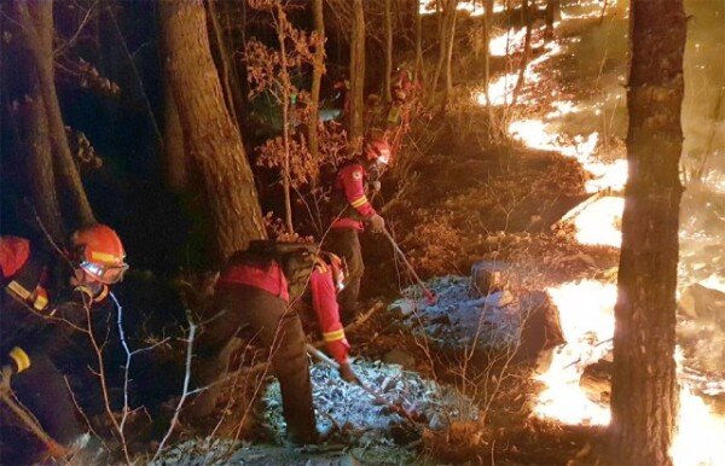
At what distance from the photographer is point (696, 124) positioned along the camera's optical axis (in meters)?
10.2

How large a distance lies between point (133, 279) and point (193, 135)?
2.28 meters

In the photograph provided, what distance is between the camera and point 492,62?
15.3 metres

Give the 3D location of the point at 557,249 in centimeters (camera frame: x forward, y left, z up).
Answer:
(802, -273, -23)

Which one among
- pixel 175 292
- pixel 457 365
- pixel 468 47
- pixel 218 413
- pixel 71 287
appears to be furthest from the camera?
pixel 468 47

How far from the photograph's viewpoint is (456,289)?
24.1 feet

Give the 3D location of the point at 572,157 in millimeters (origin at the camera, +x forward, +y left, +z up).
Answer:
(10891, -3979, 1433)

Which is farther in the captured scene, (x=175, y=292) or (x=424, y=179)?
(x=424, y=179)

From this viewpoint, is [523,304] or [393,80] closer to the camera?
[523,304]

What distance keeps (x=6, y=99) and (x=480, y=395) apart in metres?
5.71

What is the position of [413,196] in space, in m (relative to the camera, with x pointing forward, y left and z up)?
(10.41, -0.93, 0.67)

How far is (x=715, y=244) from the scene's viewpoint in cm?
828

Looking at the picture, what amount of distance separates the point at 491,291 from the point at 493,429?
8.14 ft

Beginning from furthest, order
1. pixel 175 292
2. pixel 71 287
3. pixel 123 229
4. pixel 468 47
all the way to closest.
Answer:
pixel 468 47 > pixel 123 229 > pixel 175 292 > pixel 71 287

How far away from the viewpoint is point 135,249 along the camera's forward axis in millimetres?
8680

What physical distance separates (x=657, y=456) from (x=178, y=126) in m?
8.55

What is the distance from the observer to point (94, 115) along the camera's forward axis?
12.4 m

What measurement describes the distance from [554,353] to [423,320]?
1.52 metres

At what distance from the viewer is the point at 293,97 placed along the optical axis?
25.5 feet

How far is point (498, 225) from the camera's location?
913 centimetres

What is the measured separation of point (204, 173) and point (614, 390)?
14.4 feet

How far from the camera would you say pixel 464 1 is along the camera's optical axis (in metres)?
17.0

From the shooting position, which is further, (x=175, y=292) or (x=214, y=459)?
(x=175, y=292)
